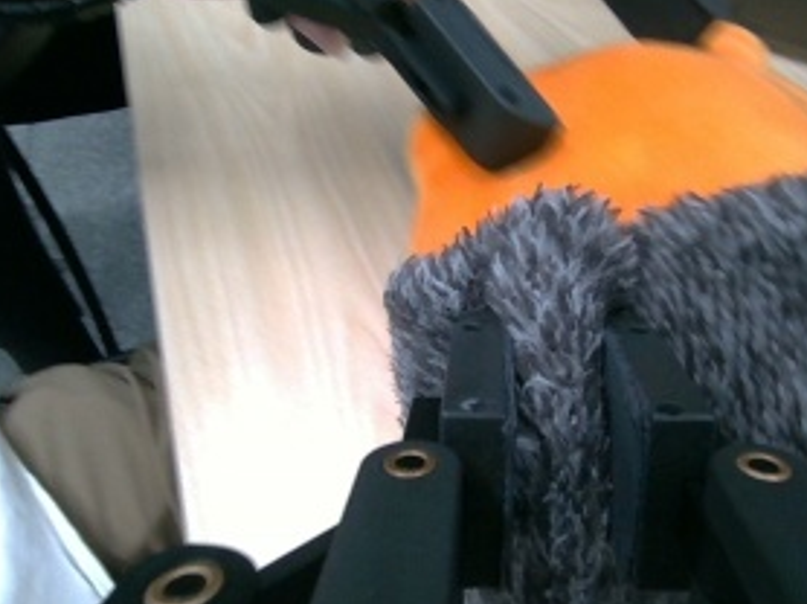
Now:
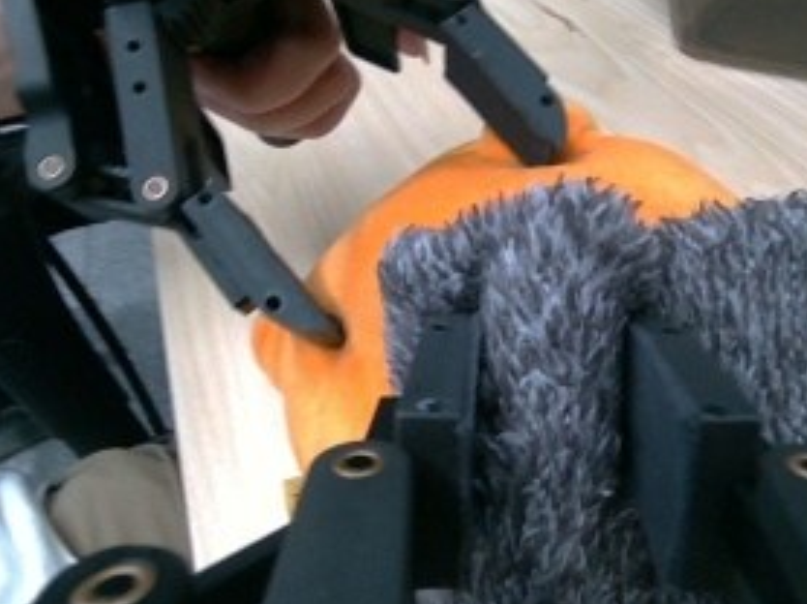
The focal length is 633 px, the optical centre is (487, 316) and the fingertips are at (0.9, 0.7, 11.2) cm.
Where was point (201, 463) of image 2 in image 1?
[190, 391]
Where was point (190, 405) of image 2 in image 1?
[177, 328]
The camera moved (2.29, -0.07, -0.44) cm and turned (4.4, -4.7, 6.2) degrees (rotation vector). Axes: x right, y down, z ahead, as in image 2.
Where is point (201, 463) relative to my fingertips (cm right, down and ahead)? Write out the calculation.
Same point in image 1: (190, 391)
Lens distortion: small
Without the rotation = (190, 391) rotated by (-4.4, 4.7, -6.2) degrees = (260, 466)
Disparity in x = 260 - 201 = 59 px
Pixels from centre = 260 - 487 = -227 px
Depth = (focal length · move right - pixels from centre · move ahead) / disparity = (633 · 2.29 - (-227) · (-0.44)) / 59 = (1449.57 - 99.88) / 59 = 1349.69 / 59 = 22.9 cm
Right of the camera = (x - centre x) · depth / focal length = (201 - 487) · 22.9 / 633 = -10.3 cm
Down from the camera = (y - centre y) · depth / focal length = (463 - 316) · 22.9 / 633 = 5.3 cm
From the fingertips = (right, down, depth) - fingertips = (-10.3, 5.3, 22.9) - (0.9, 0.7, 11.2) = (-11.2, 4.6, 11.7) cm
Would closing now pinch that exact spot? no
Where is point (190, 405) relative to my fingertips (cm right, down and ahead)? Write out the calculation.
Same point in image 1: (177, 328)
Lens distortion: small
Without the rotation = (177, 328) rotated by (-4.4, 4.7, -6.2) degrees = (243, 405)
Disparity in x = 243 - 190 = 53 px
Pixels from centre = 243 - 487 = -244 px
Depth = (focal length · move right - pixels from centre · move ahead) / disparity = (633 · 2.29 - (-244) · (-0.44)) / 53 = (1449.57 - 107.36) / 53 = 1342.21 / 53 = 25.3 cm
Right of the camera = (x - centre x) · depth / focal length = (190 - 487) · 25.3 / 633 = -11.9 cm
Down from the camera = (y - centre y) · depth / focal length = (405 - 316) · 25.3 / 633 = 3.6 cm
From the fingertips = (right, down, depth) - fingertips = (-11.9, 3.6, 25.3) - (0.9, 0.7, 11.2) = (-12.8, 2.9, 14.1) cm
Would closing now pinch that exact spot? no
